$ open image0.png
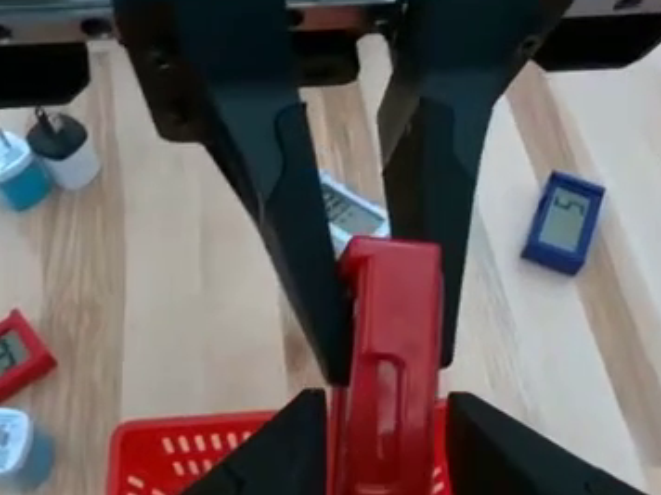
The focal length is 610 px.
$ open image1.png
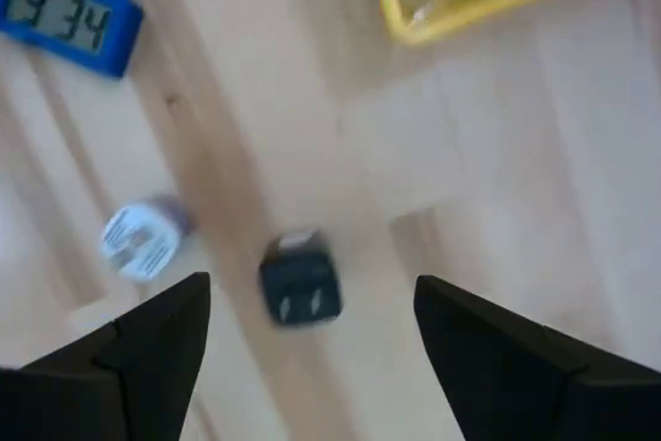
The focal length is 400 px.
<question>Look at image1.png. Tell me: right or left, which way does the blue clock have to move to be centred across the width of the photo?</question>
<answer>Right</answer>
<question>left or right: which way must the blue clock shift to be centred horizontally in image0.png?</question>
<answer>Left</answer>
